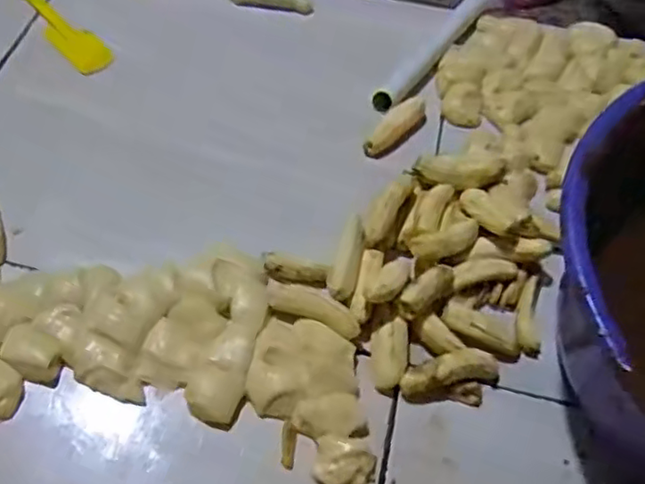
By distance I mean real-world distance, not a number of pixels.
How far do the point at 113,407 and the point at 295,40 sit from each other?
0.505 m

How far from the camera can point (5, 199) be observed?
57.9 centimetres

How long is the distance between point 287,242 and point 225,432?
0.342m

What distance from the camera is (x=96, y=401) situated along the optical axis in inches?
18.49

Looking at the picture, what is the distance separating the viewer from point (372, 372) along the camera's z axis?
1.709ft

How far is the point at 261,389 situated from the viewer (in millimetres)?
489

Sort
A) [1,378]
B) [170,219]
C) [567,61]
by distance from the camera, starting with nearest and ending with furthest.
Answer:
1. [1,378]
2. [170,219]
3. [567,61]

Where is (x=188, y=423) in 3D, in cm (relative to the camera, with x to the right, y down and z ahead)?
(-10.9, 14.8, 47.4)

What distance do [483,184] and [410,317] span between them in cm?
18.1

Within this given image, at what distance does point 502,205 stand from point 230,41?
1.180 ft

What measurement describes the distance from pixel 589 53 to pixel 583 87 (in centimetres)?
6.3

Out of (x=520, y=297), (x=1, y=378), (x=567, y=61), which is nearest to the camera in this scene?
(x=1, y=378)

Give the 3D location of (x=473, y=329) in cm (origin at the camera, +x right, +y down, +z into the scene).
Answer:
(12.5, 7.6, 53.2)

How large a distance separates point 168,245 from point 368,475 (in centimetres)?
35.5

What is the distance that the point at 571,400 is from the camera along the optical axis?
52.0cm

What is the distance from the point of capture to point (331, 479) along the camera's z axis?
17.83 inches

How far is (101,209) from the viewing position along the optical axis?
0.628 meters

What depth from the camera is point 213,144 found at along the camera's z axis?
722 millimetres

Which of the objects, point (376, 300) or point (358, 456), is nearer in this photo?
point (358, 456)

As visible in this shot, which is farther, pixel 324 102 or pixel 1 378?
pixel 324 102

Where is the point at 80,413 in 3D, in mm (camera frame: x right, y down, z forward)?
(-195, 138, 461)

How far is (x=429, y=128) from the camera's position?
2.306ft

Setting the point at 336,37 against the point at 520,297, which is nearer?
the point at 520,297
